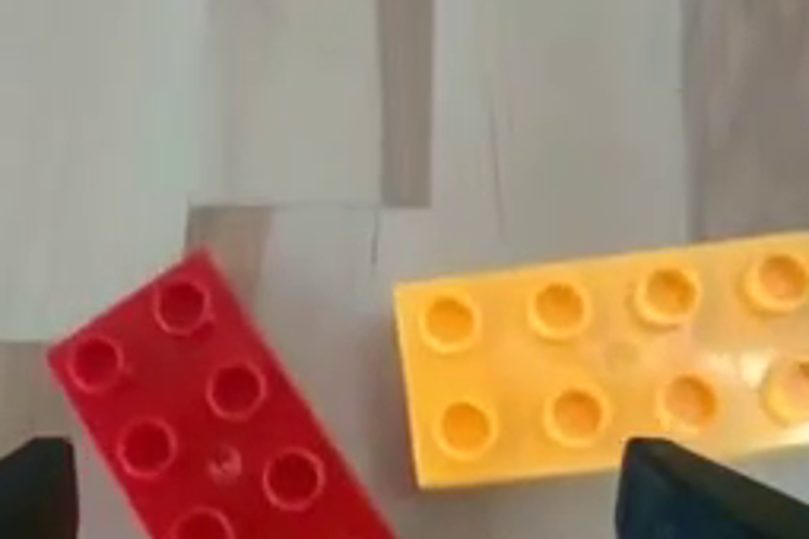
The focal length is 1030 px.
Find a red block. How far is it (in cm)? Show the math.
Location: (242, 474)
Edges: (144, 528), (317, 420)
Span in the image = √((317 - 144)² + (528 - 420)²) = 204 px
True span ≈ 2.9 cm
Distance from the camera = focal length × true span / span in the image = 1030 × 2.9 / 204 = 14.6 cm
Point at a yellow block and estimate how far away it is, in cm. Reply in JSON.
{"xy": [629, 353], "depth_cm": 14.4}
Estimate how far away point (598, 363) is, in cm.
14.5
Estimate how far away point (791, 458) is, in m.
0.157
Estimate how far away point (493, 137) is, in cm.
17.7
